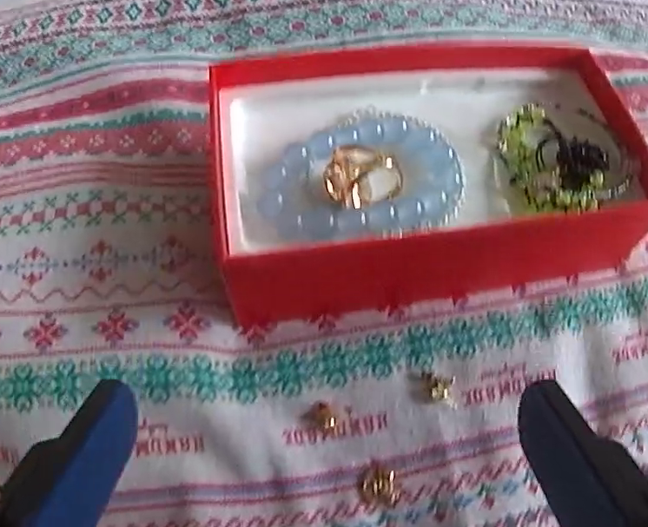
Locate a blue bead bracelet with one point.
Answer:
[285,198]

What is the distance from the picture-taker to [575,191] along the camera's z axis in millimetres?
201

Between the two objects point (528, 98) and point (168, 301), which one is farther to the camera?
point (528, 98)

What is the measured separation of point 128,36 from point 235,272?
0.178m

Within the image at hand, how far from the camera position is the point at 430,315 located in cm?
21.7

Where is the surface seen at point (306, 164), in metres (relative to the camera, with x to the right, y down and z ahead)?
(-0.007, -0.037, 0.200)

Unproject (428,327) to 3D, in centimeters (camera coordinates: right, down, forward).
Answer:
(4.2, 2.6, 21.3)

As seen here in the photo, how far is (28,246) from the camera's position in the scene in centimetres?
20.7

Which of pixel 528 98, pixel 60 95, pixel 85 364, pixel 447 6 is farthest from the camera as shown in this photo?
pixel 447 6

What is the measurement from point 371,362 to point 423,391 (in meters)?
0.023

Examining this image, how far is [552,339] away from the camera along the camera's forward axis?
0.691 ft

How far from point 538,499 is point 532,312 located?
8.1 cm

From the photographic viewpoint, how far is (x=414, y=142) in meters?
0.209

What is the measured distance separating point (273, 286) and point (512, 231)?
0.284ft

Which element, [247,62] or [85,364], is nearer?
[85,364]

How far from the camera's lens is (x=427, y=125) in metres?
0.213

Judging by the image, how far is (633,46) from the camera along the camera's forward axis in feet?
0.994

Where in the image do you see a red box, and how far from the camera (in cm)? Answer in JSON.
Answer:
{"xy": [433, 268], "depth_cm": 19.6}

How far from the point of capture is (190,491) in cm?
17.5
